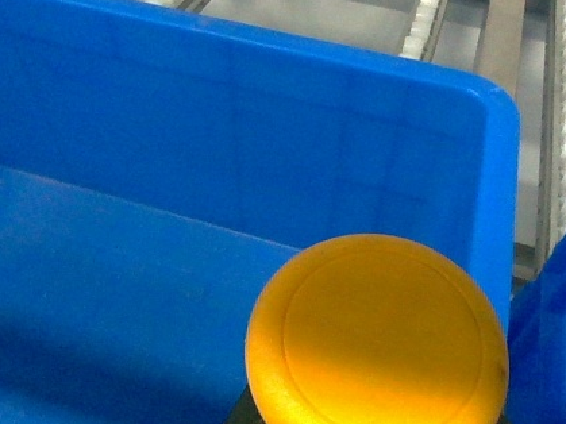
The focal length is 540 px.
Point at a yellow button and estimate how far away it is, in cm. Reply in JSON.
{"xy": [376, 349], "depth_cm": 7.3}
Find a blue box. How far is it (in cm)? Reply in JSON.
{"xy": [103, 315], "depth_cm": 35.2}
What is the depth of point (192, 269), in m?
0.37
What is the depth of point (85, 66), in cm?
30.6
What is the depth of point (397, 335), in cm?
7.4
